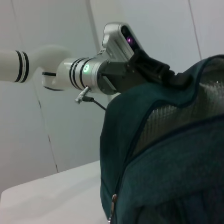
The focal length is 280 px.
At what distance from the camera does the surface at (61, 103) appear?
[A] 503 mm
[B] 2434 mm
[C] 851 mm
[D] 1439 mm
D
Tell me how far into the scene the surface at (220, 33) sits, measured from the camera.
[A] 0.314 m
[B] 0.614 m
B
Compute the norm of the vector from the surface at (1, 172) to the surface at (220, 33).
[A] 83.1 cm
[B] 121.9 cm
B
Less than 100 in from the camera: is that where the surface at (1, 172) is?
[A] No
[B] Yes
B
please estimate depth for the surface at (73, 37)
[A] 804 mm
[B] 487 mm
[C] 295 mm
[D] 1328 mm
D
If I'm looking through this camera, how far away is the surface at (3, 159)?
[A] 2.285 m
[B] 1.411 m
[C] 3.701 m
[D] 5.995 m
B
